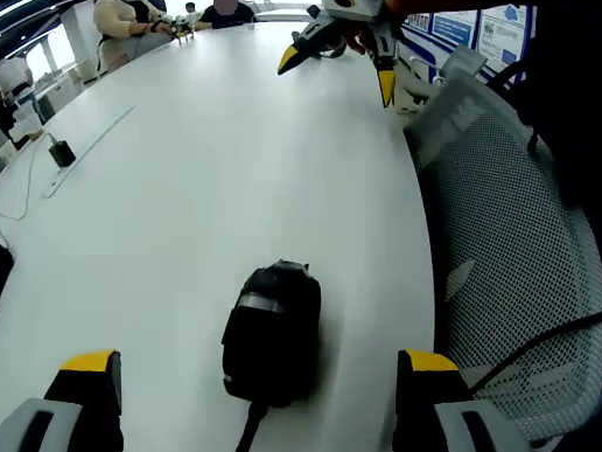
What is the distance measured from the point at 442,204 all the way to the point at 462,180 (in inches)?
1.76

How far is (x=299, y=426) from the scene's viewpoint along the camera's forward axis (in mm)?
144

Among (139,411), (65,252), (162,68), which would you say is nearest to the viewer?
(139,411)

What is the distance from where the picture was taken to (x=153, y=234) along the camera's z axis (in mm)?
239

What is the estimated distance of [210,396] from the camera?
152 mm

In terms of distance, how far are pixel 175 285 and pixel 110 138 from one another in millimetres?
395

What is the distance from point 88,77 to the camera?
2.822 meters

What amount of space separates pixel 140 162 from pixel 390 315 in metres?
0.392

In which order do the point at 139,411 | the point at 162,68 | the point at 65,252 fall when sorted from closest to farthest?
the point at 139,411, the point at 65,252, the point at 162,68

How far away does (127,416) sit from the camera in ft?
0.409

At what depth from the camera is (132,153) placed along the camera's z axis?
33.2 centimetres

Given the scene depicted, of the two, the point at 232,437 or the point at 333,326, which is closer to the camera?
the point at 232,437

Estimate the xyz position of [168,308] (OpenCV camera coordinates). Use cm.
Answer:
(-12.0, 7.6, 19.3)

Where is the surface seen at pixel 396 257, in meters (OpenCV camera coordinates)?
(0.099, 0.031, 0.241)

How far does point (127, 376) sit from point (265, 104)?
46.1 cm

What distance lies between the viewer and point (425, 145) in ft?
1.175

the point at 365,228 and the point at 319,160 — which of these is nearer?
the point at 365,228

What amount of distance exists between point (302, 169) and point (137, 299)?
0.243 m

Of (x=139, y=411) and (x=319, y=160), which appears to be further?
(x=319, y=160)

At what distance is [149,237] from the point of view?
236mm

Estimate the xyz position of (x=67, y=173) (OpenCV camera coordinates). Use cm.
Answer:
(-44.4, -11.4, 30.8)

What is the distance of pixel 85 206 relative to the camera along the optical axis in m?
0.261

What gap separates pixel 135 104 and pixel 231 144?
38.0 cm
